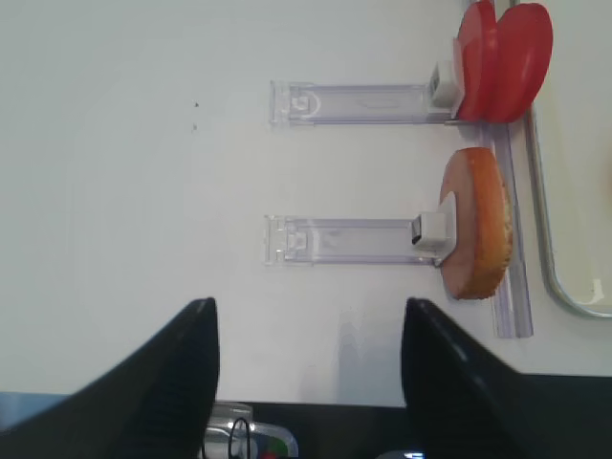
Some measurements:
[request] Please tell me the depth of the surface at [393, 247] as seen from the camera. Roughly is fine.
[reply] About 35 centimetres.
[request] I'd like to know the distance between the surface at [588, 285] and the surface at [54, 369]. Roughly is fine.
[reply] About 38 centimetres.
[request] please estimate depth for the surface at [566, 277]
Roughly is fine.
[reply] About 34 centimetres.
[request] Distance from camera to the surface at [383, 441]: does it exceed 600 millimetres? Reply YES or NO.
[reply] NO.
